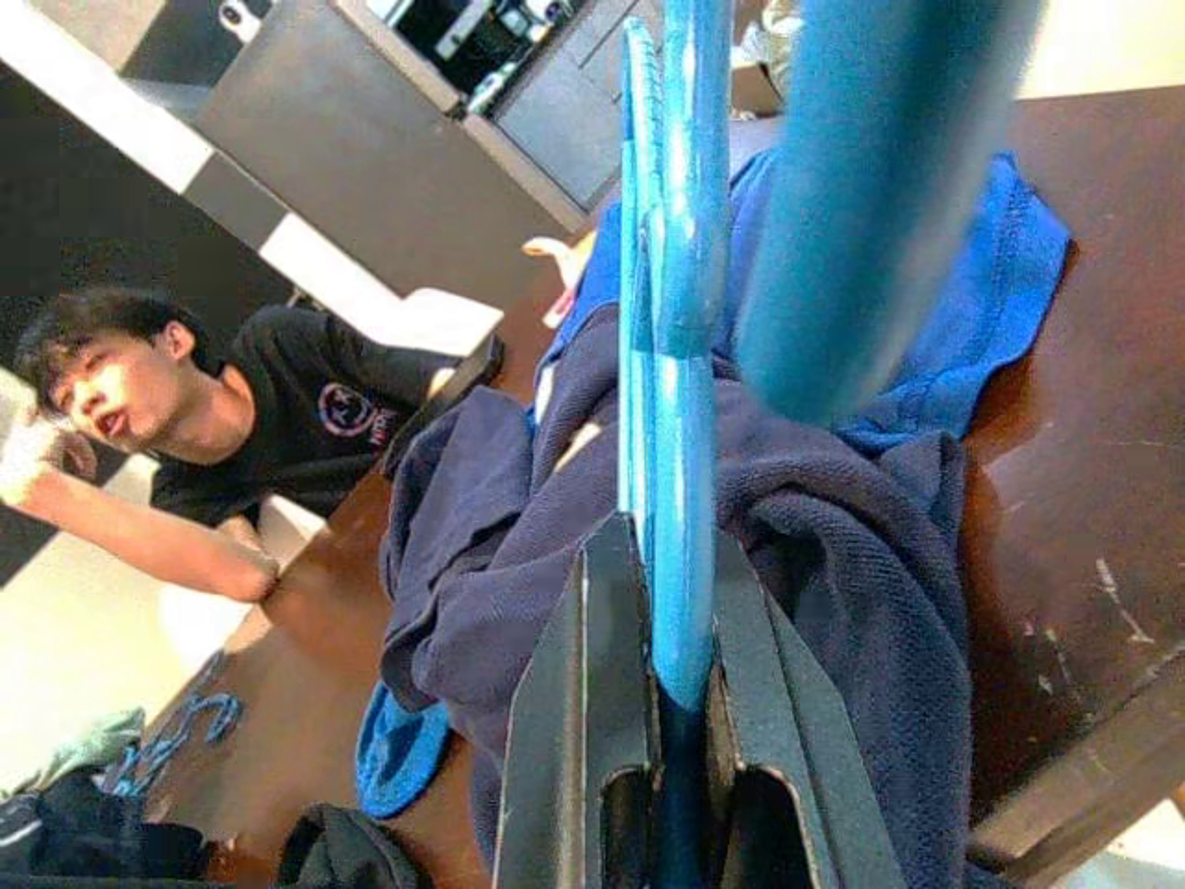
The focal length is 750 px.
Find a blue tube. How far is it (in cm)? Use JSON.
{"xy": [902, 84], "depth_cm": 4.8}
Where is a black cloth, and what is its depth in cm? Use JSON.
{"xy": [845, 536], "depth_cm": 15.8}
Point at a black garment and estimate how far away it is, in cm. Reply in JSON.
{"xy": [330, 389], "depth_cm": 104.9}
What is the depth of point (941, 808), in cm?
13.9
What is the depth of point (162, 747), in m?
0.812
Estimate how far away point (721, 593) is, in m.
0.083
